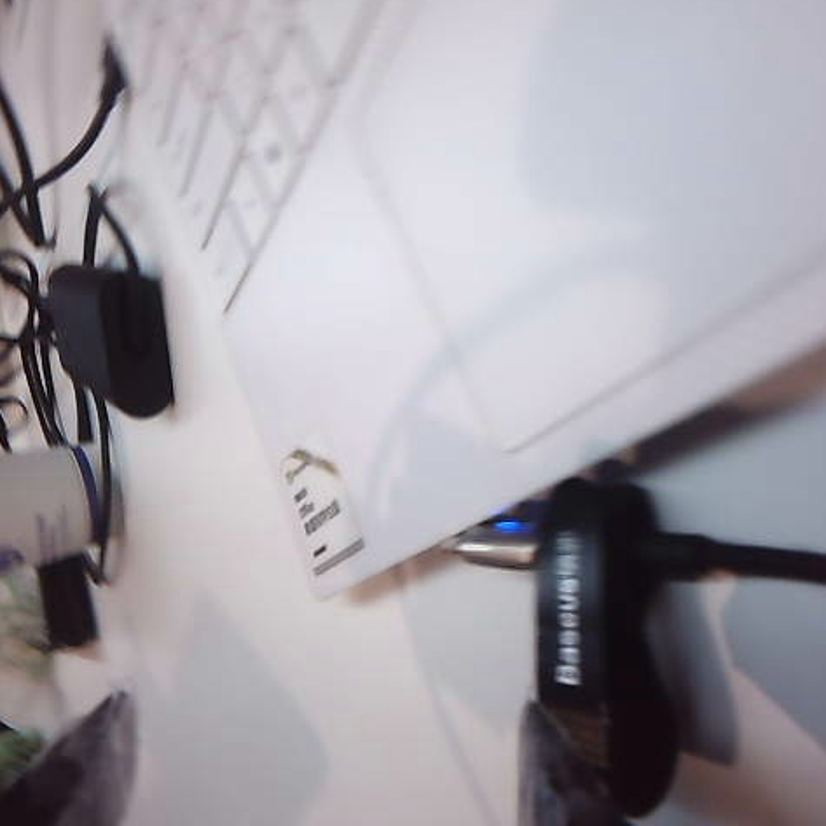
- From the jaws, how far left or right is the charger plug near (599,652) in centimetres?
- right: 3.7 cm
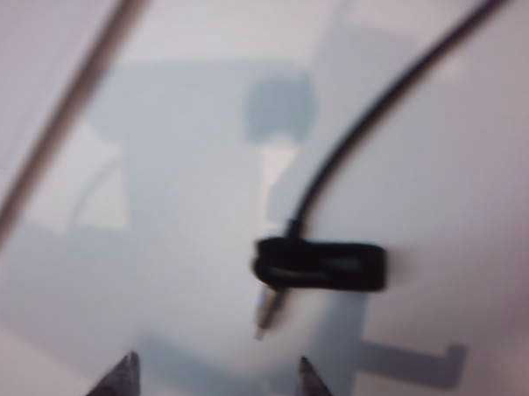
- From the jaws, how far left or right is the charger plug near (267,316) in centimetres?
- right: 1.3 cm
